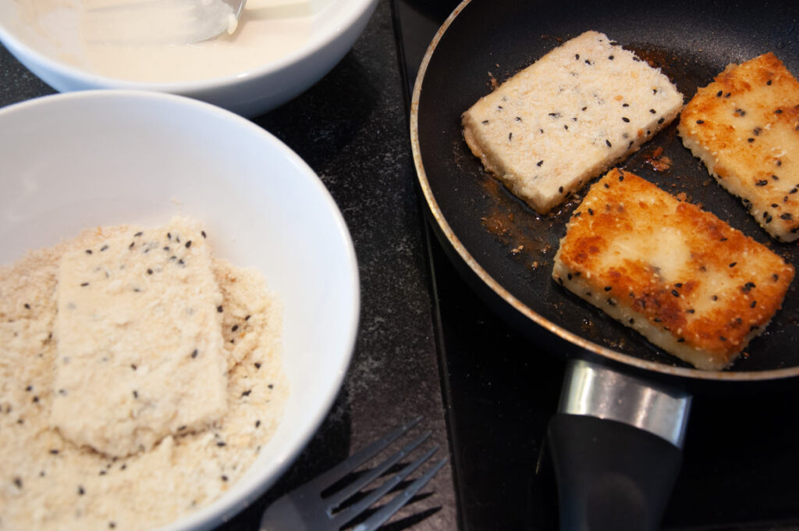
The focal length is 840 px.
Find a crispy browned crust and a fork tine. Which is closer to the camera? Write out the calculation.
Crispy browned crust: at (670, 279), depth ≈ 35.7 cm
Fork tine: at (360, 457), depth ≈ 30.4 cm
Depths: 30.4 < 35.7
Closer: fork tine
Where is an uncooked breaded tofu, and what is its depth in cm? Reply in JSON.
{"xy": [138, 340], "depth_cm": 29.6}
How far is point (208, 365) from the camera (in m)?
0.293
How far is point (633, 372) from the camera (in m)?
0.309
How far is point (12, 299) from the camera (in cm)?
31.2
